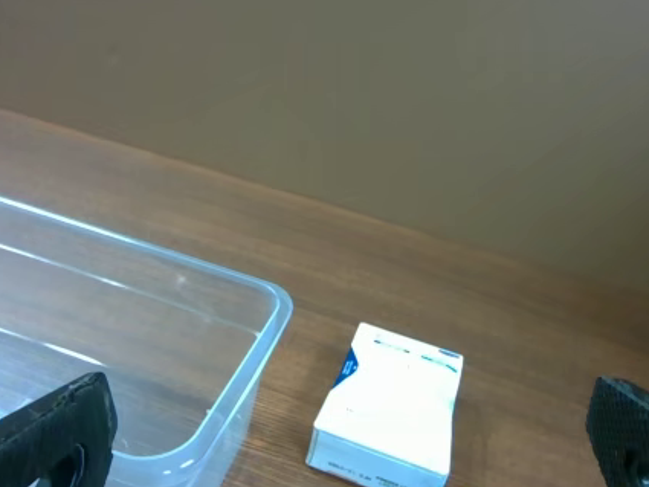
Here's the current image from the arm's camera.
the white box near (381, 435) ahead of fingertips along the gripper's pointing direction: 0.131 m
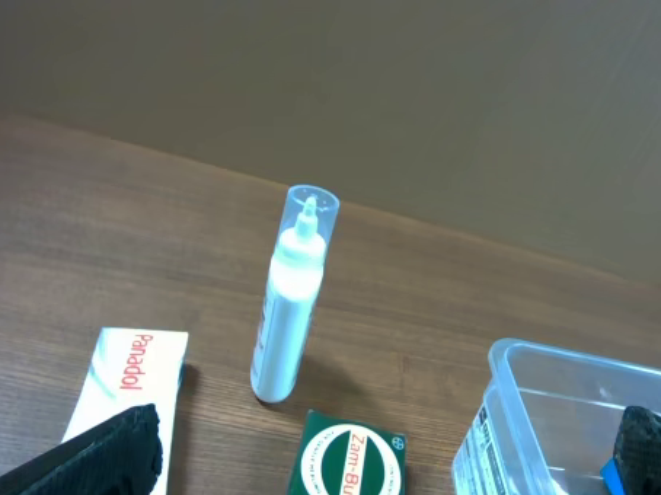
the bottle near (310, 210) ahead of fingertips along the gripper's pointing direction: 0.171 m
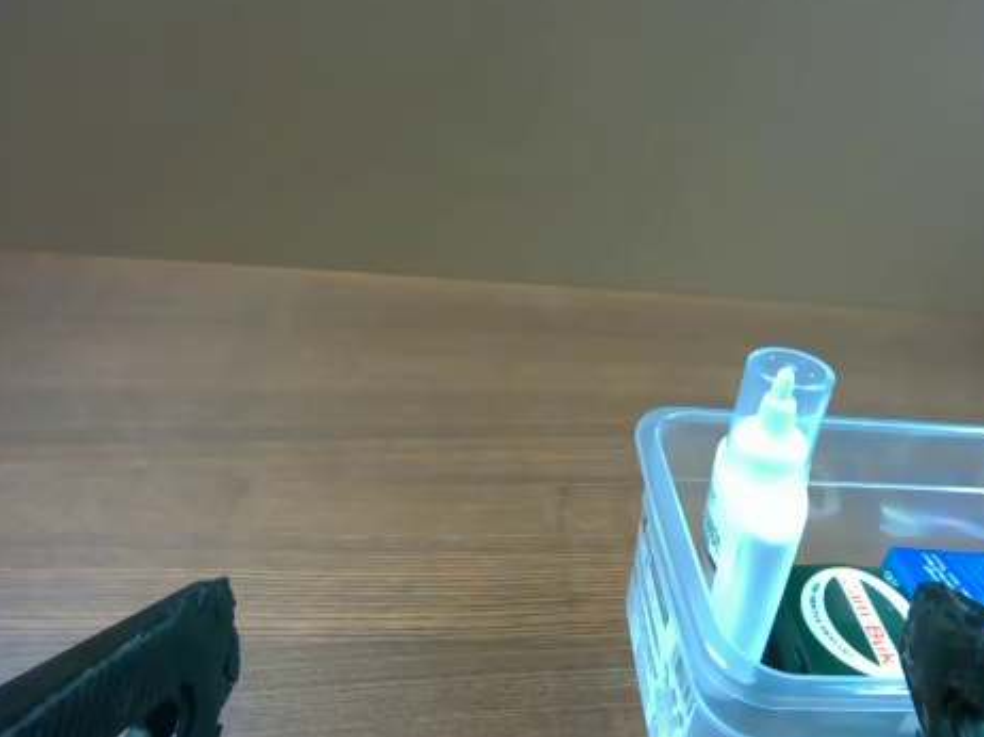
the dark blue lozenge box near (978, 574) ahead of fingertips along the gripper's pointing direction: 0.174 m
